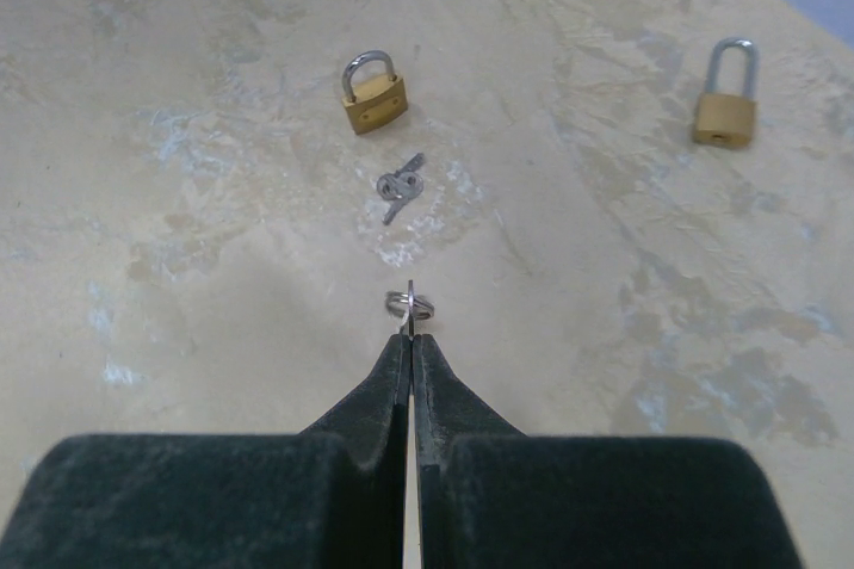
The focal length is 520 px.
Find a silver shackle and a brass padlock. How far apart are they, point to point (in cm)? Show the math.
Silver shackle: pixel (732, 43), depth ≈ 31.3 cm
Brass padlock: pixel (725, 110), depth ≈ 29.0 cm
Offset in the image plane ≈ 5.2 cm
Depth offset = 31.3 - 29.0 = 2.3 cm
Straight-line distance = sqrt(offset in the image plane^2 + depth offset^2) = sqrt(5.2^2 + 2.3^2) = 5.7 cm
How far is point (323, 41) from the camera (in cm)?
34.0
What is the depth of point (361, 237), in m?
0.305
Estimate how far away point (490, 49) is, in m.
0.327
